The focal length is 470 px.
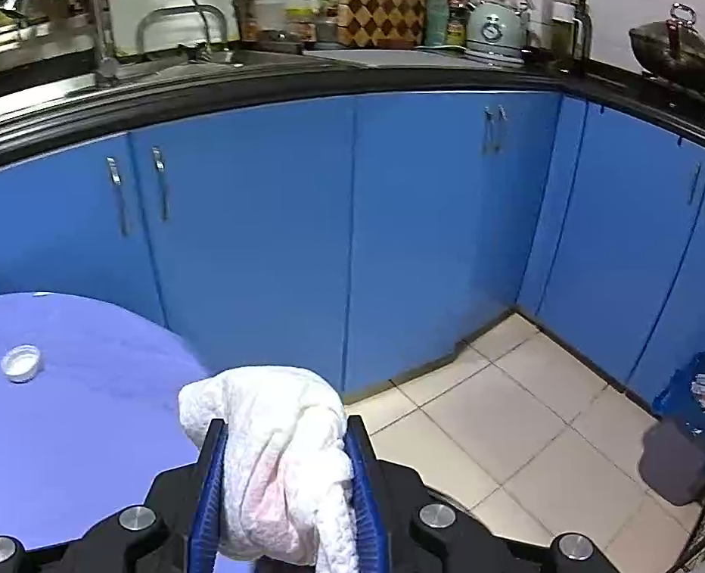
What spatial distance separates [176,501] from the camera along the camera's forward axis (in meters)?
0.077

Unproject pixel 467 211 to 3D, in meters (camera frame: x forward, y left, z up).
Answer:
(1.029, -0.263, 0.170)

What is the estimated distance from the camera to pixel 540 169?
3.886 feet

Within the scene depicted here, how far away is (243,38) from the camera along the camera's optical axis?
99.1 cm

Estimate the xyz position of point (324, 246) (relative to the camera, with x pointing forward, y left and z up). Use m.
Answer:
(0.834, 0.050, 0.072)

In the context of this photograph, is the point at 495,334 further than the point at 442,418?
Yes

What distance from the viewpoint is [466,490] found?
3.093 feet

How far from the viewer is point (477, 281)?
1.221 m

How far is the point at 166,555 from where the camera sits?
0.206 feet

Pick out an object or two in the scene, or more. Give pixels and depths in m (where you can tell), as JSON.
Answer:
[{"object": "crumpled white paper towel", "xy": [284, 442], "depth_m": 0.099}, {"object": "blue-bagged bin", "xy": [700, 427]}]

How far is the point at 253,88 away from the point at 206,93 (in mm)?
71

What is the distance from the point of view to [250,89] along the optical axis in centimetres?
60.8

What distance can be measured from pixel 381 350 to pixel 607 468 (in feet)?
2.196

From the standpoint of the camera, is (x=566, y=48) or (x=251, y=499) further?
(x=566, y=48)

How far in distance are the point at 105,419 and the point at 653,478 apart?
47.53 inches

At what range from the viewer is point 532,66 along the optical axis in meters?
1.266

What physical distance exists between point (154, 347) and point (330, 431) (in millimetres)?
350

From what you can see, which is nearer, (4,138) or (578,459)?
(4,138)
